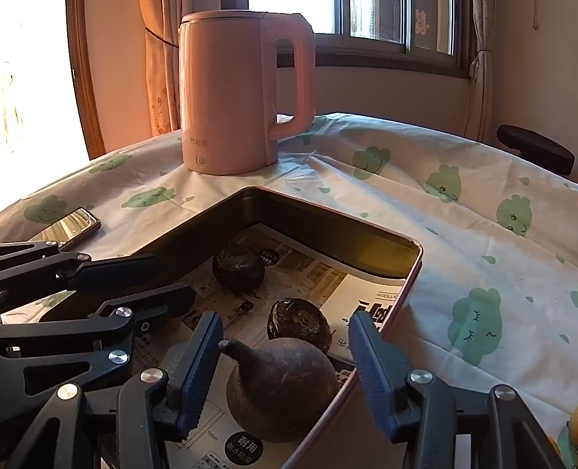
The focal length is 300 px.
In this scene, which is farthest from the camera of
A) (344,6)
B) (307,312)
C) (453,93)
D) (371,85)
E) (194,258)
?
(453,93)

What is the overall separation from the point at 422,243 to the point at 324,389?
0.574 feet

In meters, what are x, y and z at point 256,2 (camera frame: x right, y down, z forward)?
(-0.127, -0.940, 0.936)

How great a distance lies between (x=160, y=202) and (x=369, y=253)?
23.9 centimetres

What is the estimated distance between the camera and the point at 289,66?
107.3 cm

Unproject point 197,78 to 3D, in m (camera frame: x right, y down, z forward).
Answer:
(-0.108, -0.189, 0.313)

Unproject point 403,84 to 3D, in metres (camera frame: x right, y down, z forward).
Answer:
(0.639, -0.835, 1.423)

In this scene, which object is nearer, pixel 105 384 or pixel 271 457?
pixel 105 384

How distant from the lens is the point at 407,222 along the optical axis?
0.861 ft

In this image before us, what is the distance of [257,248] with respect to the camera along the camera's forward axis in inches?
9.50

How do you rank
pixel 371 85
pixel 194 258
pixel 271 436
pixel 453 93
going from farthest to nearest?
1. pixel 453 93
2. pixel 371 85
3. pixel 194 258
4. pixel 271 436

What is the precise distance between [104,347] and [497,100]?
2624 mm

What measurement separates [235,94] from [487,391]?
0.37 m

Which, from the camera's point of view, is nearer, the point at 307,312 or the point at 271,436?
the point at 271,436

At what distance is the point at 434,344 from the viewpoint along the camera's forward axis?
0.535 feet

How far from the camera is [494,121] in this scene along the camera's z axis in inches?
72.49

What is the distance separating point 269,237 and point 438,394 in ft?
0.65

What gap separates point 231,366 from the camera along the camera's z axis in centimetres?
15.6

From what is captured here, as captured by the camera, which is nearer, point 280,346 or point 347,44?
point 280,346

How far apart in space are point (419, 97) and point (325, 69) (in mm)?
734

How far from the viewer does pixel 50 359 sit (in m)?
0.07

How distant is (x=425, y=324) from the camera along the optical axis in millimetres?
177

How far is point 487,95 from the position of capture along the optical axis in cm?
165.1
